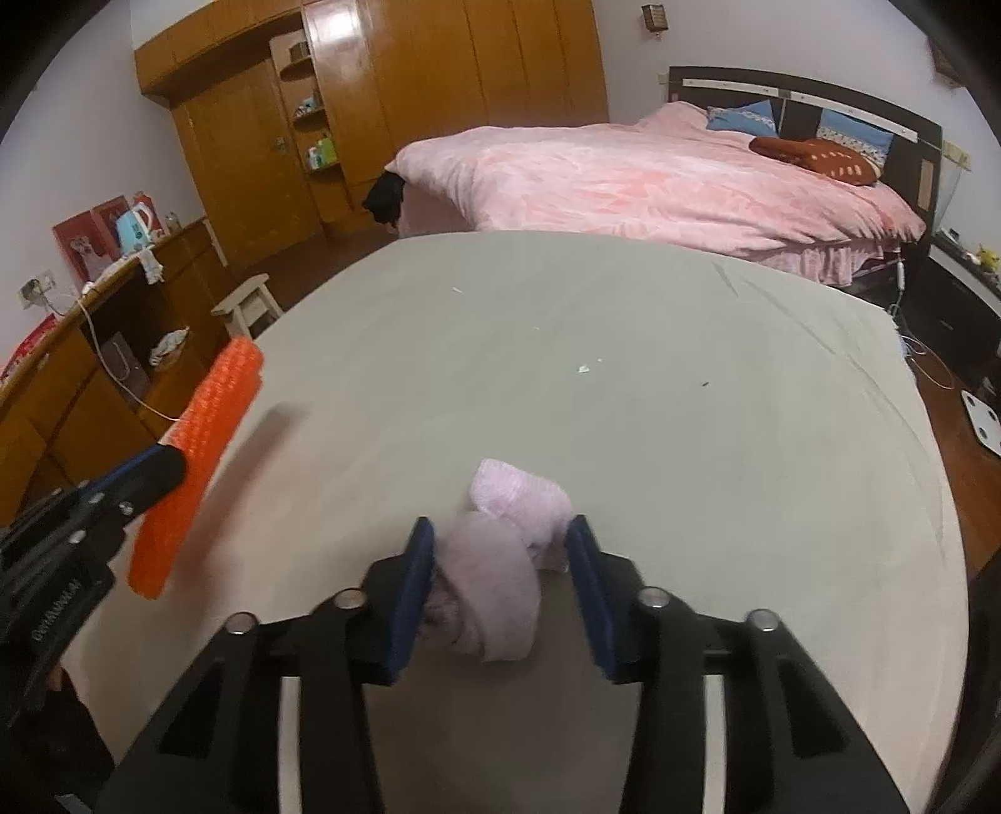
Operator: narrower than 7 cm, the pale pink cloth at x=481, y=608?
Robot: yep
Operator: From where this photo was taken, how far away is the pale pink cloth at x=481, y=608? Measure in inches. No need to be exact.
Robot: Close to 4 in.
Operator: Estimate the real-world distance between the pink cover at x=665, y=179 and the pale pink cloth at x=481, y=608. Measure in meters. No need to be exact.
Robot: Looks like 0.67 m.
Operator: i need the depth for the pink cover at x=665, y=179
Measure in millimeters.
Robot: About 499 mm.
